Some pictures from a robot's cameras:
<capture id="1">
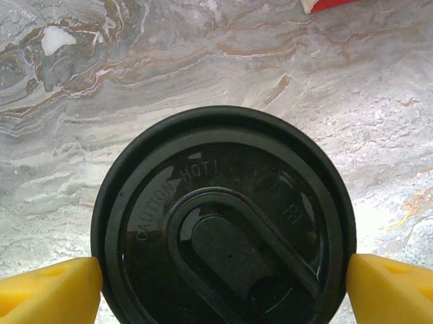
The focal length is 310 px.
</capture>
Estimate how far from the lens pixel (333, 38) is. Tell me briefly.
Pixel (333, 38) sits about 8.0 inches away.
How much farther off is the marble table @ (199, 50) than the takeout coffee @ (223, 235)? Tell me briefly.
I'd say 4.3 inches.
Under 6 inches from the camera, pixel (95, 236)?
yes
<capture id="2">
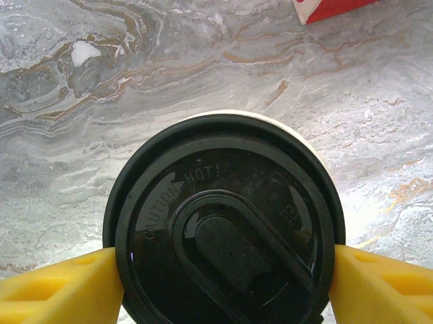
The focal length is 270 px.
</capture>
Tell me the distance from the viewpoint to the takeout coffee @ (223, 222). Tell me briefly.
The camera is 3.4 inches from the takeout coffee @ (223, 222).
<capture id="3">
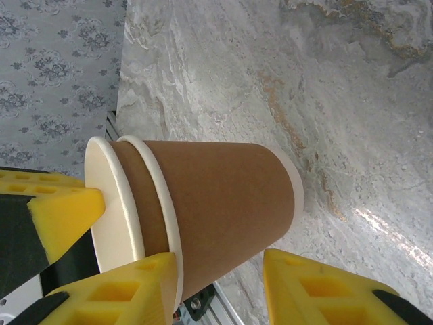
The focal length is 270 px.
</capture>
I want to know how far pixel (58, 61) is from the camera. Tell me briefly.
I'd estimate 17.3 inches.
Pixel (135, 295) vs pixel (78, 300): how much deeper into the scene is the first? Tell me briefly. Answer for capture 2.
Around 0.9 inches, I think.
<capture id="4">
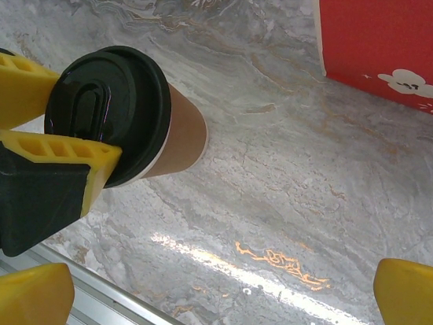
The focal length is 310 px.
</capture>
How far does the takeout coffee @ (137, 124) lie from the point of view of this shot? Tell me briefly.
The camera is 6.7 inches from the takeout coffee @ (137, 124).
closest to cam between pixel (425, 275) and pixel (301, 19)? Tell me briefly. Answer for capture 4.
Pixel (425, 275) is closer.
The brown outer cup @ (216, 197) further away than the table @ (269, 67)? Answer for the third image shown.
no
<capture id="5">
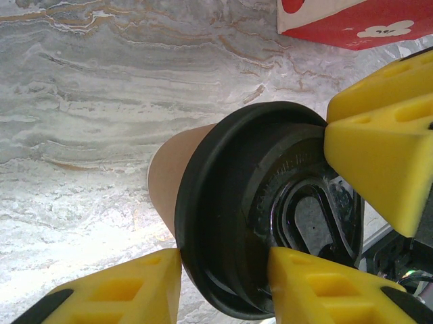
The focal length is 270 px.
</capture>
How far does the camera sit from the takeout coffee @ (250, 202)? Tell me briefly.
The depth is 3.3 inches.
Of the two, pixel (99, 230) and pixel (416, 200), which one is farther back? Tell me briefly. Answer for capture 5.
Pixel (99, 230), by depth.
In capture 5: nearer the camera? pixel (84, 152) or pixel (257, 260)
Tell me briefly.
Pixel (257, 260), by the look of it.
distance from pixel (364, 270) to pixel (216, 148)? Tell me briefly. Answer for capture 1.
Estimated: 2.1 inches.
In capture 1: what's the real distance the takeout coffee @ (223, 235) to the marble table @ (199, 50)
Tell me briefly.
I get 5.8 inches.
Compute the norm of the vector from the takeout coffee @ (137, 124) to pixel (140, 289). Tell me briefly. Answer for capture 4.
They're about 7.2 inches apart.
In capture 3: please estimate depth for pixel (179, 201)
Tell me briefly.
The depth is 4.0 inches.
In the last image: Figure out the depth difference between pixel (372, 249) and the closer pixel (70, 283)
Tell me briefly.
Just about 10.1 inches.
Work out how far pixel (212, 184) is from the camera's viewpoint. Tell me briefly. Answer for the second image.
The depth is 3.5 inches.
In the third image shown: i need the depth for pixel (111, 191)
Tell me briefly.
5.6 inches or so.
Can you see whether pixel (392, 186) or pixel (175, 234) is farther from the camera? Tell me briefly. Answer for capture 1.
Pixel (392, 186) is further away.
